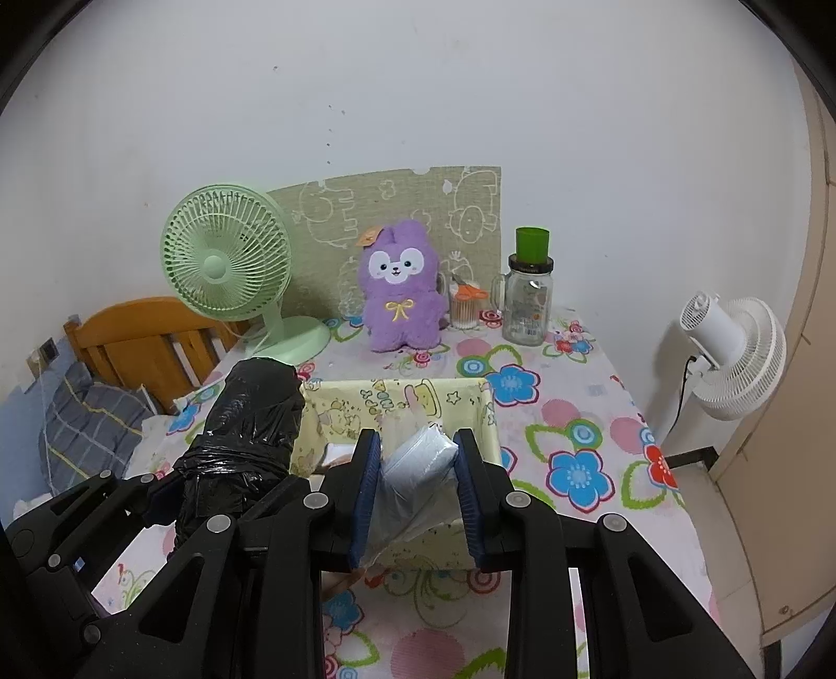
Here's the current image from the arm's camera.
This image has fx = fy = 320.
> In a largest-first ranking, would it be wrong to place the purple plush toy ahead of the green cap at [532, 239]?
No.
> If the arm must stay on the far side of the purple plush toy from the green cap at [532, 239], which side of the purple plush toy should it be on, left or right?
Left.
> In the camera's image, would moving the purple plush toy straight to the left head it toward the green cap at [532, 239]?
No.
> Sorting detections by x ascending, would the green fan come before or after an object sitting exactly at the image centre?
Before.
> Assuming x increases rightward, does the green fan have a smaller x-coordinate than the image's centre pixel?
Yes.
